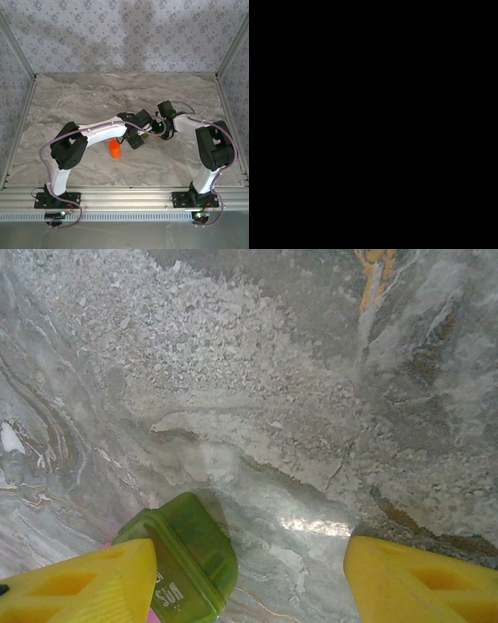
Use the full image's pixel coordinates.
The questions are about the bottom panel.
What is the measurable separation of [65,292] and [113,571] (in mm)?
110

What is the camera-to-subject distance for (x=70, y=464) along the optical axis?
0.488 feet

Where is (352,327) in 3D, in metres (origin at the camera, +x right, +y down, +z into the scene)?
(0.026, -0.028, 0.077)

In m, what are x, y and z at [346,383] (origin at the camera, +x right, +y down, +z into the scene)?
(0.026, -0.014, 0.081)

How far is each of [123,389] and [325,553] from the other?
3.75 inches

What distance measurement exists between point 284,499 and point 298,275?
6.6 cm

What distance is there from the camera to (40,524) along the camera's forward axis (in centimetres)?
17.9

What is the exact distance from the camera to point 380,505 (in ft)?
0.280

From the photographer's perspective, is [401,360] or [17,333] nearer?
[401,360]

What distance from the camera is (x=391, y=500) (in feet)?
0.274

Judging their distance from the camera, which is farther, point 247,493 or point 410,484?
point 247,493

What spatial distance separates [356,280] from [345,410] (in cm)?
3.2

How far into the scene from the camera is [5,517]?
0.198 meters

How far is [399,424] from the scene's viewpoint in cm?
7.8

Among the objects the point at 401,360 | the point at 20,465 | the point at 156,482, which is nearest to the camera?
the point at 401,360

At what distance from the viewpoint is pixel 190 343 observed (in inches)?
3.92

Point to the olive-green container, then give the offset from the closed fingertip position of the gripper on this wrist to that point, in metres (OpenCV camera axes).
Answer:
(188,557), offset (-0.021, 0.003, 0.003)

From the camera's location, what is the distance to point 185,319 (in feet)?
0.321
